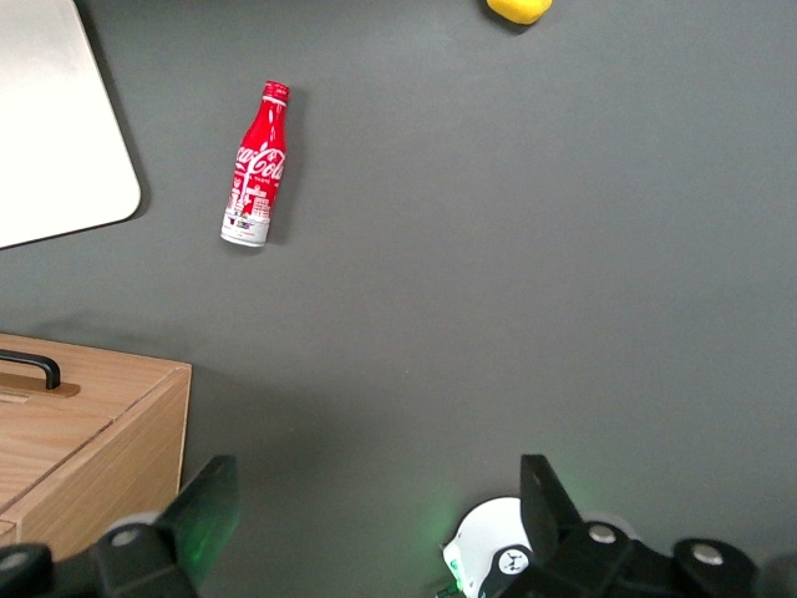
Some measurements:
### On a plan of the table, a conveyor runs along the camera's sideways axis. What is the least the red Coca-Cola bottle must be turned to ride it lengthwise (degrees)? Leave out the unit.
73

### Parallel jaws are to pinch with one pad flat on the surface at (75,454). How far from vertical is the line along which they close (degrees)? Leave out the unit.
90

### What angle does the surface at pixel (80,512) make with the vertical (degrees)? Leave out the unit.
1

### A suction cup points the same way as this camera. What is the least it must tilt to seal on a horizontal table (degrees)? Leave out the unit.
12

